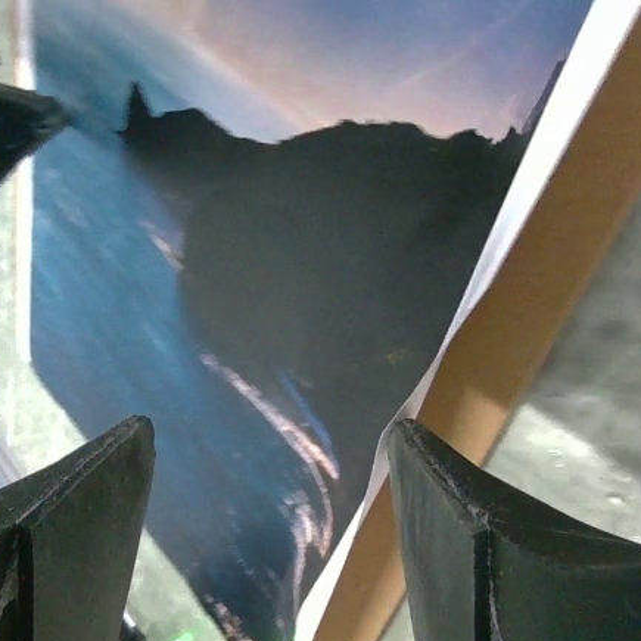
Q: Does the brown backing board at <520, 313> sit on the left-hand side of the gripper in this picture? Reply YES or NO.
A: NO
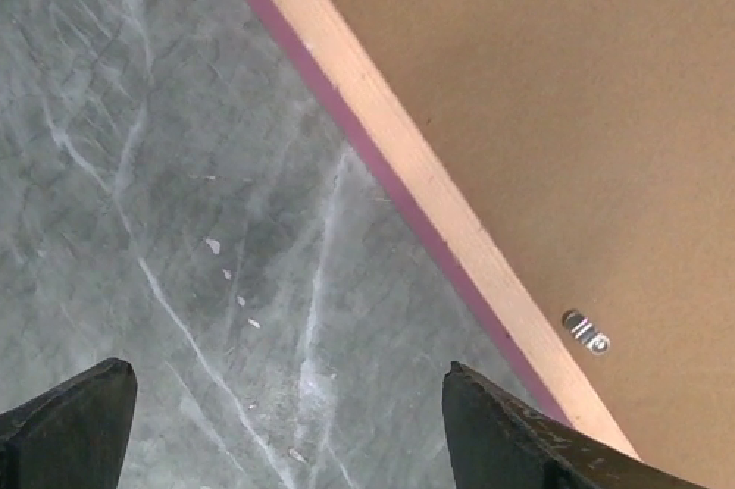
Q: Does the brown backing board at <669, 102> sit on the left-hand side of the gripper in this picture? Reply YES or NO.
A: NO
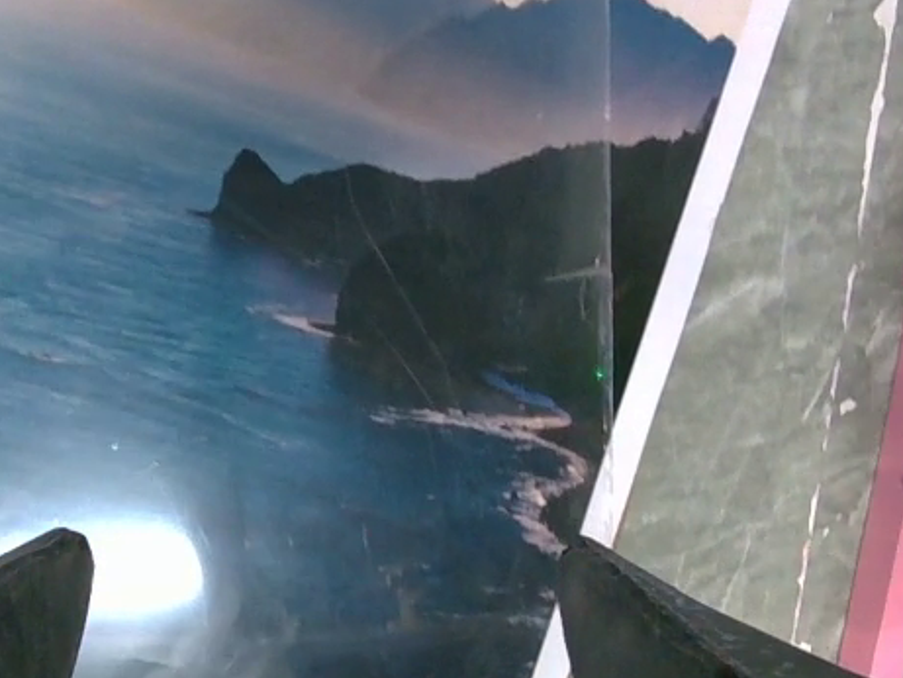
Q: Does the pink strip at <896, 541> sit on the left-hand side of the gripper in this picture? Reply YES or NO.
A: NO
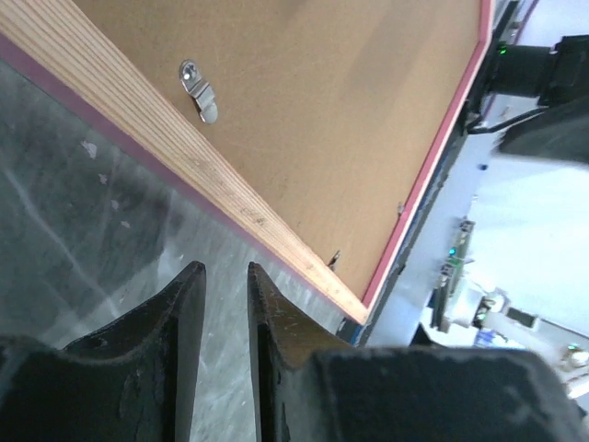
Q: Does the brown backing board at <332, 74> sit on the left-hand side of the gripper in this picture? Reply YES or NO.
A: NO
